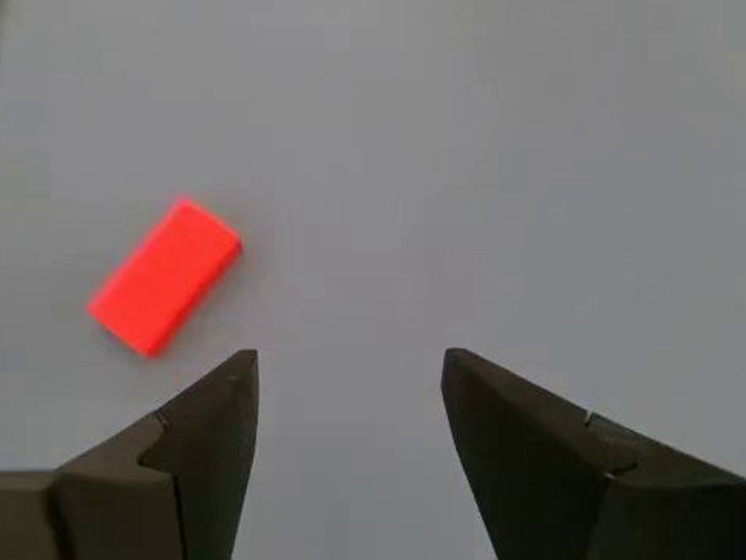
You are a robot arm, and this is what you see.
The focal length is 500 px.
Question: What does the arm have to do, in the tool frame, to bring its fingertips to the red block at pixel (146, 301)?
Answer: 2.9 in left / 0.9 in down / 3.7 in forward

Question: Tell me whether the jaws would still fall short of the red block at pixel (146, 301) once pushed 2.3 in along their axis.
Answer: Yes

